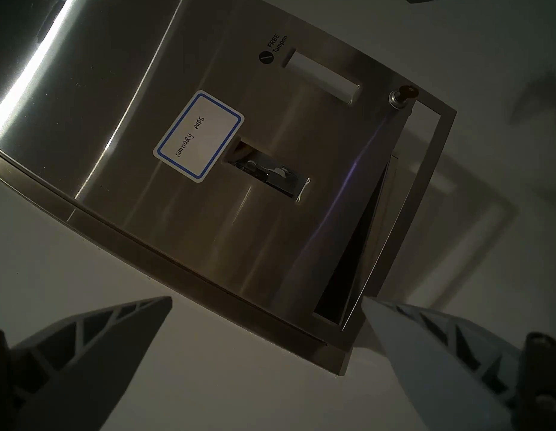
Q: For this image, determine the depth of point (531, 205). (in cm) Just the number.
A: 59.8
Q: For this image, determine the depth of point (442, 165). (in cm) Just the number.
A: 55.1
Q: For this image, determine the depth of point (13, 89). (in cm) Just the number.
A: 27.7
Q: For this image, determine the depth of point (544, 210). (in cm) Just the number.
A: 61.0
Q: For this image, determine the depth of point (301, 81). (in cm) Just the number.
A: 30.6
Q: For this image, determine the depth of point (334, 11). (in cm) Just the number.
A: 55.5
